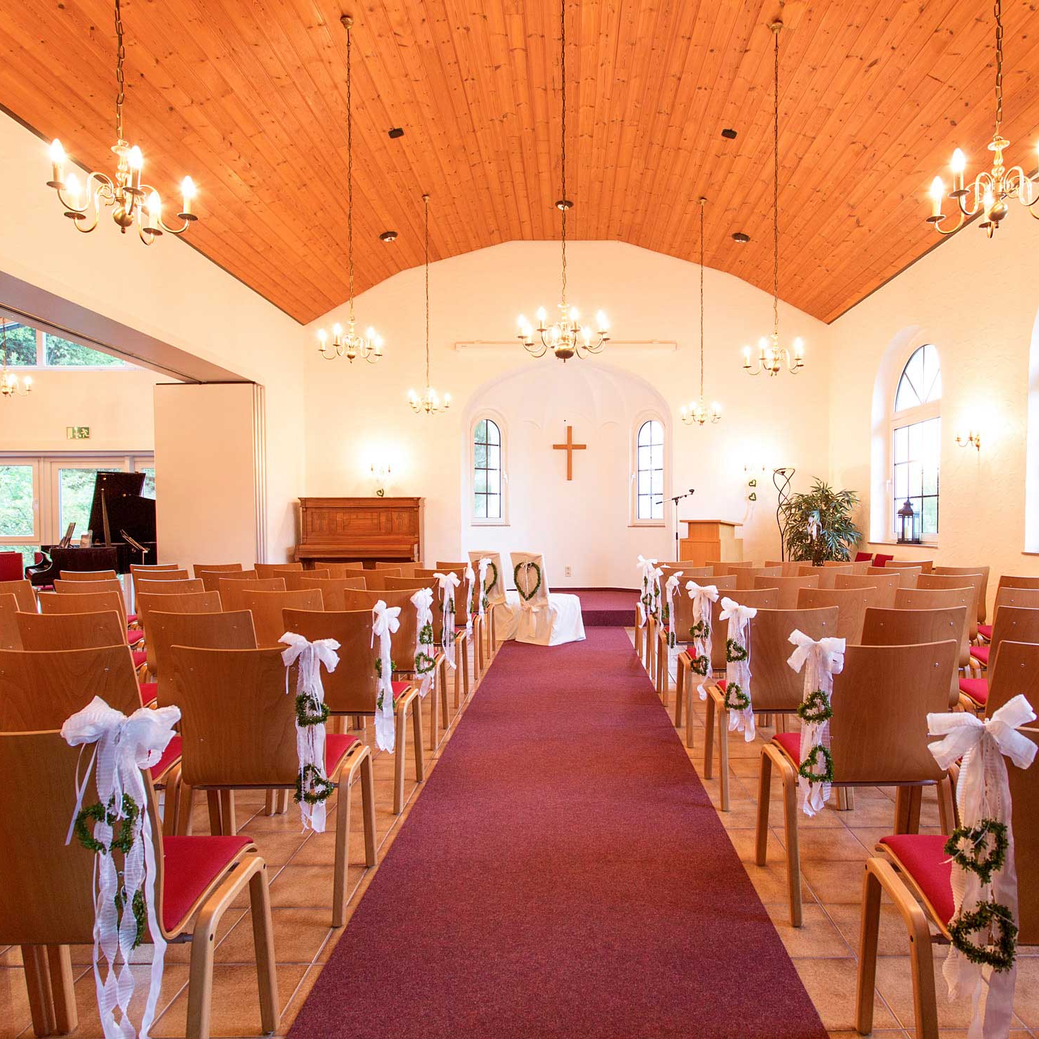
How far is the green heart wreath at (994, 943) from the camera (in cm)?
142.0
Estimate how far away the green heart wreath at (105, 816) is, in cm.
142.5
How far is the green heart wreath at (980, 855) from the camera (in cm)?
141.8
